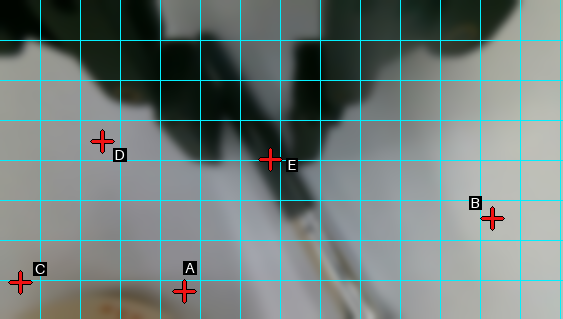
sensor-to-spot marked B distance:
11 cm.
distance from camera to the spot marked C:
11 cm.
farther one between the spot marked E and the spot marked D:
The spot marked D.
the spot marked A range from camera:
11 cm.
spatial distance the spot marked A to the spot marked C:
6 cm.
